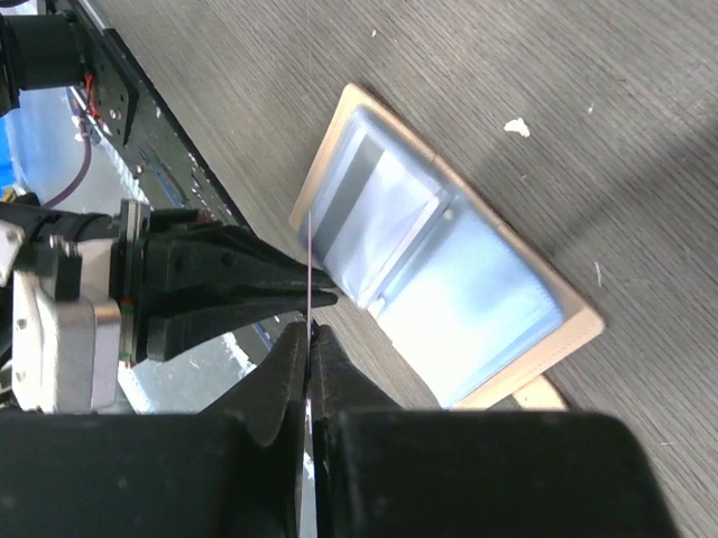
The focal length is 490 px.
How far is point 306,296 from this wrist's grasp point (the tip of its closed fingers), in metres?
0.14

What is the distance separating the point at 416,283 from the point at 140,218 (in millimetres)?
133

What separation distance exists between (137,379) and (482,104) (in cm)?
66.7

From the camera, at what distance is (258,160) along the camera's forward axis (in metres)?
0.32

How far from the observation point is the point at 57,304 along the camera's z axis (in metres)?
0.15

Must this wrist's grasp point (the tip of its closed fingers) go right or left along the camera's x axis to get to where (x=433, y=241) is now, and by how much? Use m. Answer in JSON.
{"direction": "right", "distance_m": 0.050}

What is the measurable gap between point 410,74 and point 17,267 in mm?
176

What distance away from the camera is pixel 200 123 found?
1.170ft

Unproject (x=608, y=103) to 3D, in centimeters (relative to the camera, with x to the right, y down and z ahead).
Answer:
(8.5, -5.6, 17.3)

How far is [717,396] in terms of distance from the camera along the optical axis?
180mm

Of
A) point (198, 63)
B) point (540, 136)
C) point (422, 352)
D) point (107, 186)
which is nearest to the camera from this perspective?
point (540, 136)

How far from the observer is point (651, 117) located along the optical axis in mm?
166

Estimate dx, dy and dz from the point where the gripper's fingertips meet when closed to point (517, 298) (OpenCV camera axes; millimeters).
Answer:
(82, -7, 62)

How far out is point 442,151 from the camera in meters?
0.22

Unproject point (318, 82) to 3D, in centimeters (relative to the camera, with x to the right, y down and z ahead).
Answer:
(-2.2, -10.1, 26.1)

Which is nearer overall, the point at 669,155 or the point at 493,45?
the point at 669,155

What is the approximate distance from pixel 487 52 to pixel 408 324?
0.13 metres

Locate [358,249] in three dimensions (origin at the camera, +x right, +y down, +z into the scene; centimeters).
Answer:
(-0.1, -1.1, 26.6)

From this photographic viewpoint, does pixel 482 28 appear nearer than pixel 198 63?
Yes

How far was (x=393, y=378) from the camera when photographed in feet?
0.98

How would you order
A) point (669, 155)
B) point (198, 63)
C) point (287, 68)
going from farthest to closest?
point (198, 63) > point (287, 68) > point (669, 155)

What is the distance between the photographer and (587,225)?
0.19 m

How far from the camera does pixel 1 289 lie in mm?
221

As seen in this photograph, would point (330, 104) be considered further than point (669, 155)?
Yes

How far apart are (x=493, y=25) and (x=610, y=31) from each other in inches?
1.67

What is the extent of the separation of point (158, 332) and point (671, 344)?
207mm

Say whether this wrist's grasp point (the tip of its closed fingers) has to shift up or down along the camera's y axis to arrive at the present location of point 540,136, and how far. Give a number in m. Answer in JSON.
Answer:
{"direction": "up", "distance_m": 0.071}
